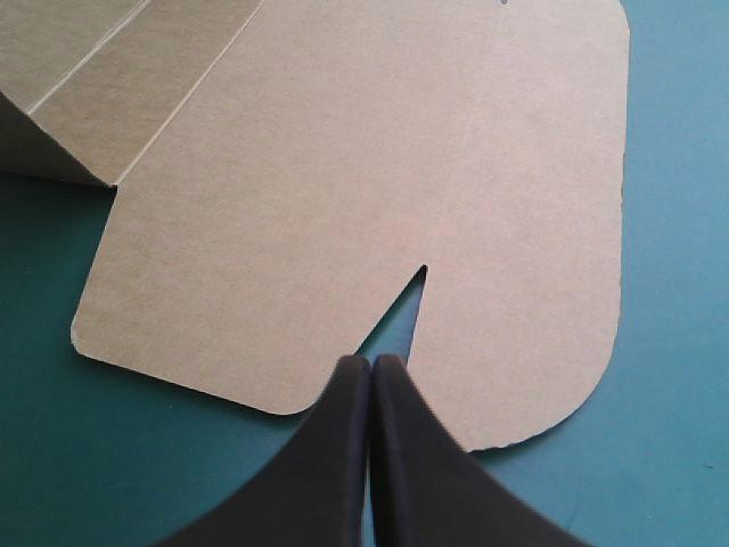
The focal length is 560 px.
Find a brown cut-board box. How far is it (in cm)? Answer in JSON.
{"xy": [302, 150], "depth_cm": 35.3}
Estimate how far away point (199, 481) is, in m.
0.234
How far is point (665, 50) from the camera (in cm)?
43.1
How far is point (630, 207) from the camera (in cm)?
33.3
